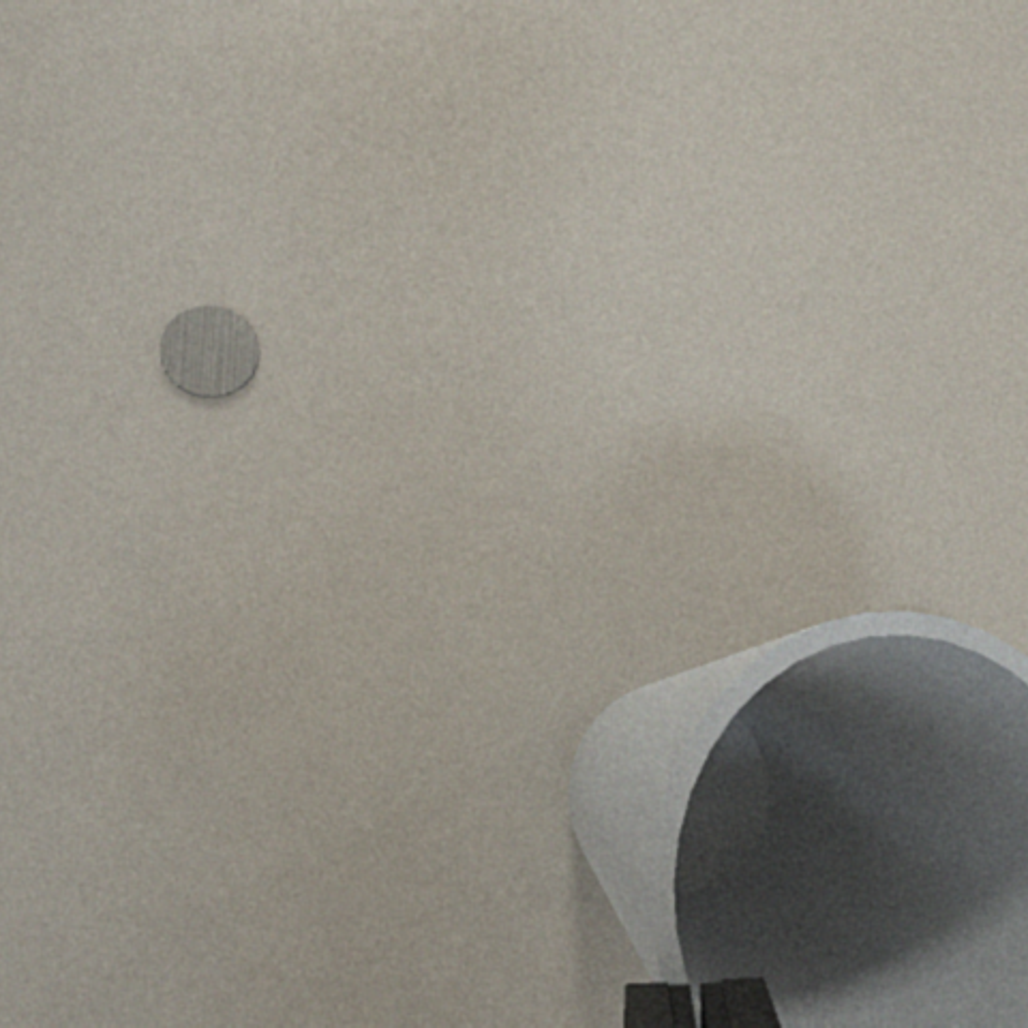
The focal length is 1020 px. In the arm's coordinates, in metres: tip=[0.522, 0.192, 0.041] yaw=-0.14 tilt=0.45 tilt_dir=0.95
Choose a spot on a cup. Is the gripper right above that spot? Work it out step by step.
Cup: at (868, 832)
Spot straight below the gripper: (685, 1007)
Offset right in the picture ≈ 0.053 m
Offset up in the picture ≈ 0.008 m
Picture right, in the arm's axes = (cos(yaw), sin(yaw)) = (cos(-0.14), sin(-0.14)) = (0.990, -0.140)
Picture up, in the arm's axes = (-sin(yaw), cos(yaw)) = (0.140, 0.990)
Move = offset right × picture right + offset up × picture up = 0.053 × (0.990, -0.140) + 0.008 × (0.140, 0.990) = (0.054, 0.000) m
Target = tip + move = (0.522, 0.192) + (0.054, 0.000) = (0.576, 0.192) m
Length of the move = √(0.054² + 0.000²) = 0.054 m
Lined up (within 0.02 m)? 0.054 ≥ 0.02, so no
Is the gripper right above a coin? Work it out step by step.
Coin: at (210, 352)
Spot straight below the gripper: (685, 1007)
Offset right in the picture ≈ -0.066 m
Offset up in the picture ≈ 0.107 m
Picture right, in the arm's axes = (cos(yaw), sin(yaw)) = (cos(-0.14), sin(-0.14)) = (0.990, -0.140)
Picture up, in the arm's axes = (-sin(yaw), cos(yaw)) = (0.140, 0.990)
Move = offset right × picture right + offset up × picture up = -0.066 × (0.990, -0.140) + 0.107 × (0.140, 0.990) = (-0.050, 0.115) m
Target = tip + move = (0.522, 0.192) + (-0.050, 0.115) = (0.472, 0.307) m
Length of the move = √((-0.050)² + 0.115²) = 0.125 m
Lined up (within 0.02 m)? 0.125 ≥ 0.02, so no
